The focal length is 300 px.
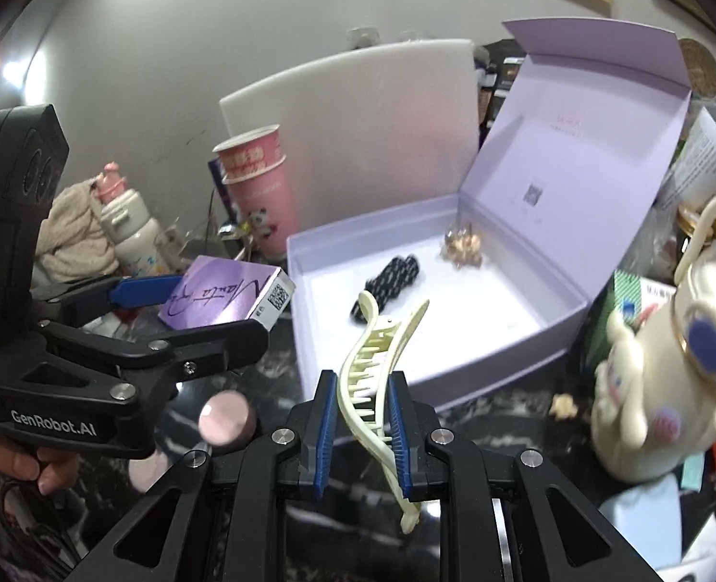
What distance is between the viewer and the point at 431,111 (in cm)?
28.5

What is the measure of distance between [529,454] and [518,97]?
14.29 inches

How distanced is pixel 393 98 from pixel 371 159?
84 mm

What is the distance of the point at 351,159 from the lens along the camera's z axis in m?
0.346

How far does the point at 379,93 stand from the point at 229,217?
0.399 metres

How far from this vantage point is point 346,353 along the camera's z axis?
0.864 feet

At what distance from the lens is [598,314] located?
179 mm

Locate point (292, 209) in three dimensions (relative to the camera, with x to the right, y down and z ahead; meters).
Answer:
(-0.088, -0.109, 0.382)

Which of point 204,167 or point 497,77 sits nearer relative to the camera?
point 497,77

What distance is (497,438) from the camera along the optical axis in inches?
7.03

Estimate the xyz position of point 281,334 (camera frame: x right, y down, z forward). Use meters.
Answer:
(-0.080, 0.045, 0.300)

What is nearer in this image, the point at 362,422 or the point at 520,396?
the point at 362,422

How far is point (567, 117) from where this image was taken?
196 mm

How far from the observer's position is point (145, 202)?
0.839 m

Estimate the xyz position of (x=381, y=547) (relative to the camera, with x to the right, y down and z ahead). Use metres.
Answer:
(0.015, 0.164, 0.137)

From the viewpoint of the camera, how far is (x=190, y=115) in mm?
589

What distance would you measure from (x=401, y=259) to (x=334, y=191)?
146 mm

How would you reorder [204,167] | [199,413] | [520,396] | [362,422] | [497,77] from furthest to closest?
[204,167], [497,77], [199,413], [520,396], [362,422]

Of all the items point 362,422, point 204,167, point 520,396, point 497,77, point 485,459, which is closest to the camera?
point 485,459

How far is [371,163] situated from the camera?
0.344 metres

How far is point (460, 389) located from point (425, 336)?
7.4cm

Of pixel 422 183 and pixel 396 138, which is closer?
pixel 396 138

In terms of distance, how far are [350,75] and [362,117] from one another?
56 mm
